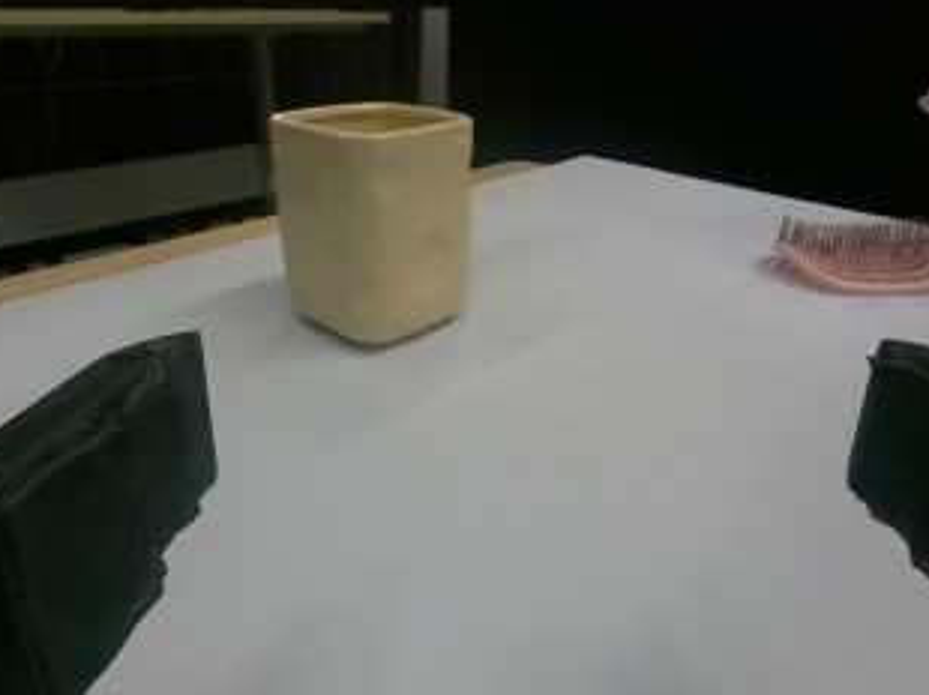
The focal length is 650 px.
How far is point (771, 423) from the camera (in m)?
0.290
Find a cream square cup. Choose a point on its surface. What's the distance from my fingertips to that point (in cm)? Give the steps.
Where the fingertips would meet: pixel (525, 379), depth ≈ 11.4 cm
Cream square cup: pixel (370, 160), depth ≈ 28.8 cm
Ahead = object depth - fingertip depth = 28.8 - 11.4 = 17.4 cm
Right of the fingertips ≈ -5.4 cm
Down from the fingertips ≈ -8.5 cm
Total distance = √(ahead² + right² + down²) = √(17.4² + (-5.4)² + (-8.5)²) = 20.1 cm
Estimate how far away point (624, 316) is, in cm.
38.5
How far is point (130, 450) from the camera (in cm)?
7.2
